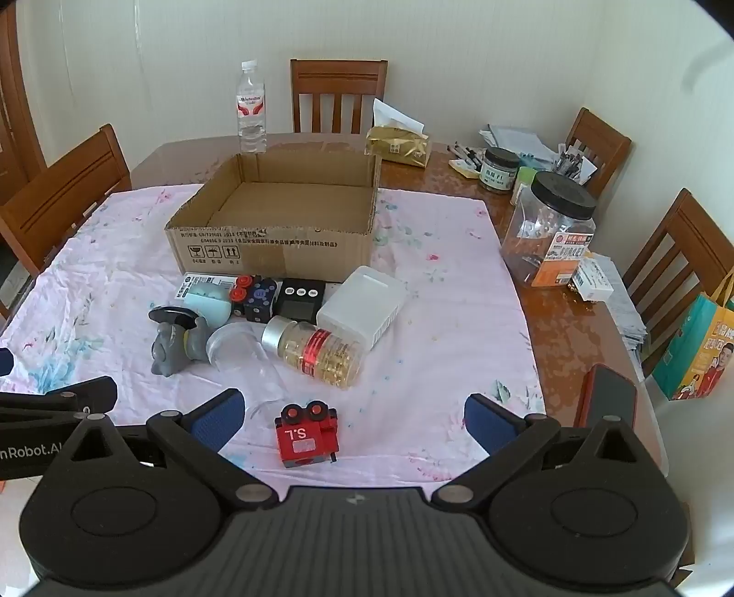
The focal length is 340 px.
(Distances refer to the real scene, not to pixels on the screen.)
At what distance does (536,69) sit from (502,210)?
3.617 ft

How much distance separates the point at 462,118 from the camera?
1.256 metres

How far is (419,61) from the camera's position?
108.3 centimetres

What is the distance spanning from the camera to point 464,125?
50.36 inches

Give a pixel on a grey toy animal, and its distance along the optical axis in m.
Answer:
[177, 345], 0.299 m

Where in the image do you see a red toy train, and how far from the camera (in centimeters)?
(306, 434), 25.9 centimeters

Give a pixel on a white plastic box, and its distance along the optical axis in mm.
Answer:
(363, 301), 343 mm

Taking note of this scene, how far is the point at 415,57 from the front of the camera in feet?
3.513

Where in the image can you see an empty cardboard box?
(275, 221)

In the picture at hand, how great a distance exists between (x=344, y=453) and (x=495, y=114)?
1511 millimetres

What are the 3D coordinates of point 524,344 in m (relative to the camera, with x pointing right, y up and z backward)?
(0.195, -0.035, -0.359)

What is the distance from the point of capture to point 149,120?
1.228 meters

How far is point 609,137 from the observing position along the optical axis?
91.3 cm

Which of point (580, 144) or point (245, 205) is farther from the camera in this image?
point (580, 144)

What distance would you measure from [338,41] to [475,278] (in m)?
1.216

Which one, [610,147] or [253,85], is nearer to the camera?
[253,85]

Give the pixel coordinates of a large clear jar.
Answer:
[548, 230]

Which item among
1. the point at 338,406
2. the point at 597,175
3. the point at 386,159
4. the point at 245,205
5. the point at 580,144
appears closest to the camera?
the point at 338,406

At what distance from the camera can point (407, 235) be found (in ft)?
1.580

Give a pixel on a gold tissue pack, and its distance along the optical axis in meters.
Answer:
[397,143], 0.623 meters

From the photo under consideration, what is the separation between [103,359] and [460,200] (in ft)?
1.948

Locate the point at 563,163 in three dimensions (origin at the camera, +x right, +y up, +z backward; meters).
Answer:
(0.343, 0.249, -0.448)

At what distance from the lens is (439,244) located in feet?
1.549
